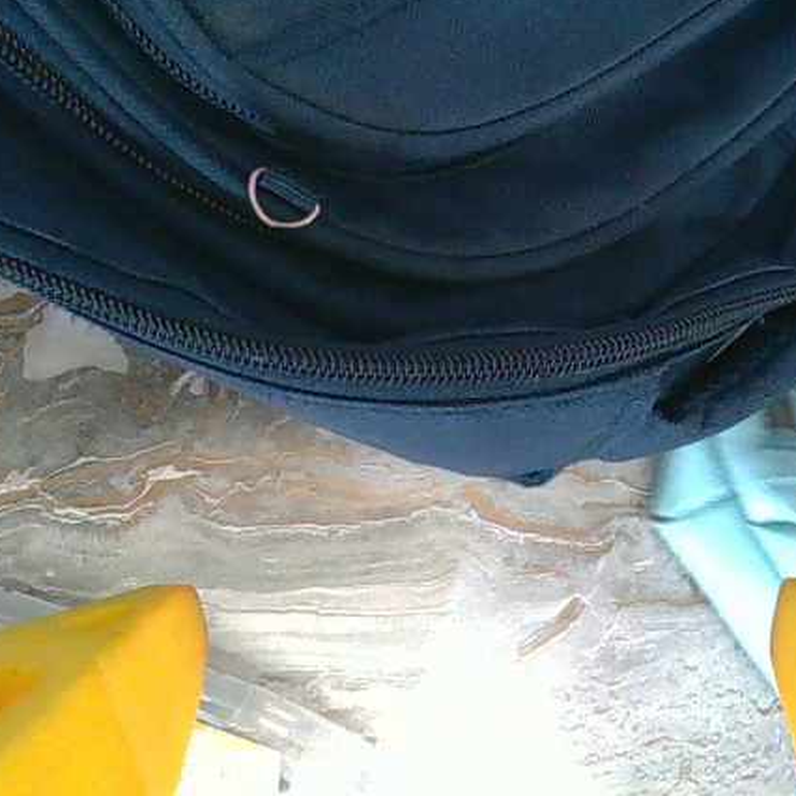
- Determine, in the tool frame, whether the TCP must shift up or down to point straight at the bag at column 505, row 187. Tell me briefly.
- You'd move up.
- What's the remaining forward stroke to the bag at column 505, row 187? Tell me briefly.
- 8.2 cm ahead.
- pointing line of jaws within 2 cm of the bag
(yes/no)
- No.
